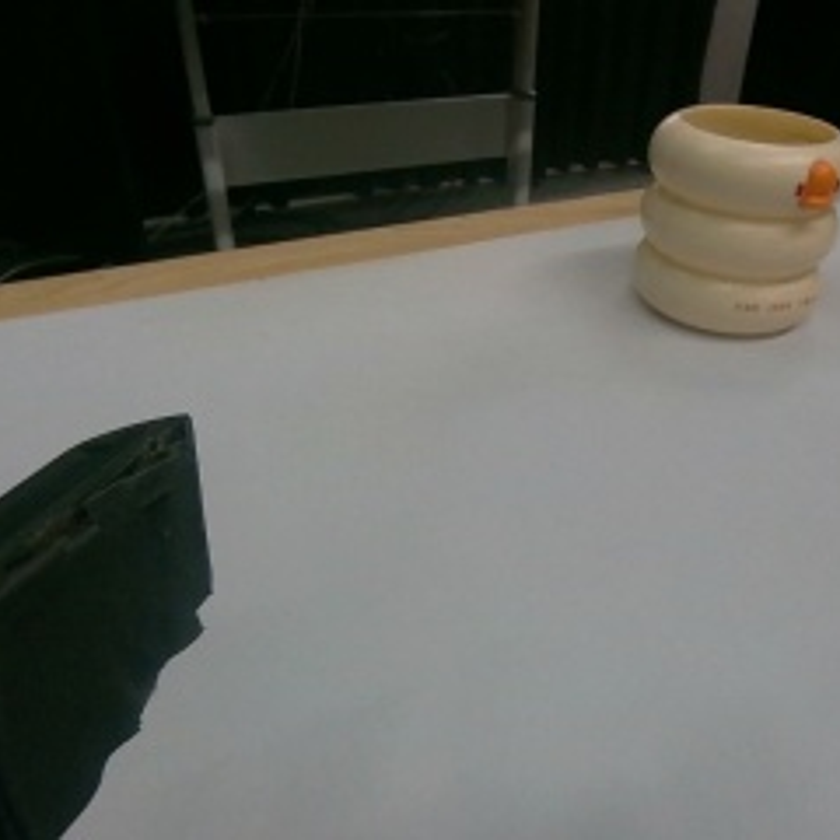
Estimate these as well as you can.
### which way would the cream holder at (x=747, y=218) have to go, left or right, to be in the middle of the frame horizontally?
Left.

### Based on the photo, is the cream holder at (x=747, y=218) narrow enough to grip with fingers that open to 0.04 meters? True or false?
False.

